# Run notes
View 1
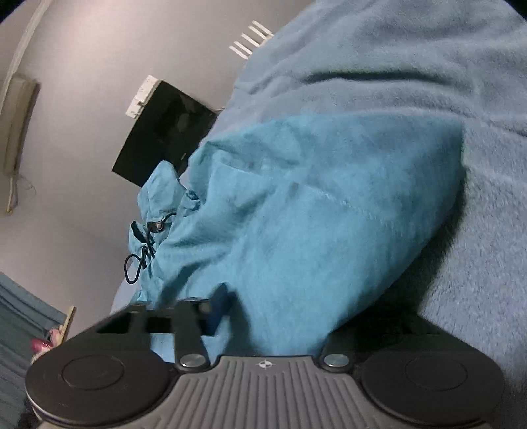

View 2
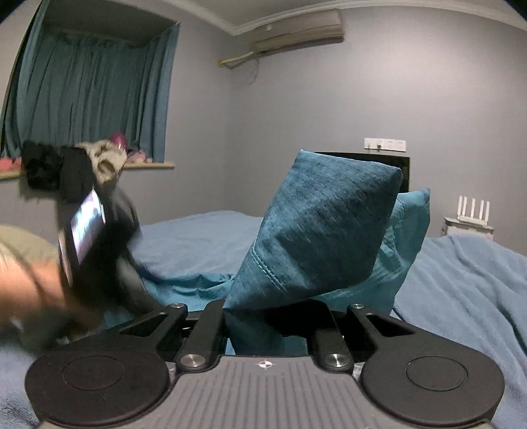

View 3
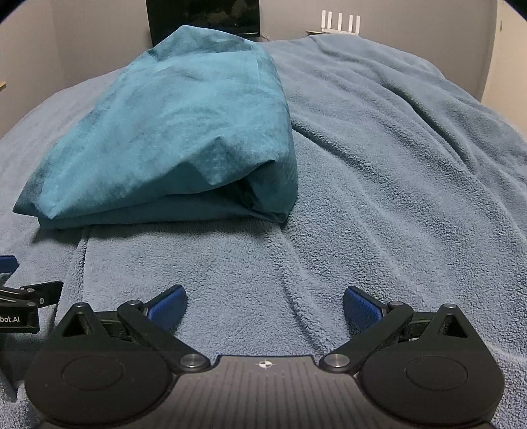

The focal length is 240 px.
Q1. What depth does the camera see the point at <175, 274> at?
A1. 0.17 metres

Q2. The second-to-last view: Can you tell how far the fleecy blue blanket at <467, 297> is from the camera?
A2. 0.37 metres

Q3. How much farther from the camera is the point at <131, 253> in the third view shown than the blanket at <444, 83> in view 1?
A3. 0.06 metres

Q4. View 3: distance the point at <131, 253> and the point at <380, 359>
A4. 0.19 metres

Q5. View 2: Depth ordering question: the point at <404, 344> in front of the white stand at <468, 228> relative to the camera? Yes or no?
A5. Yes

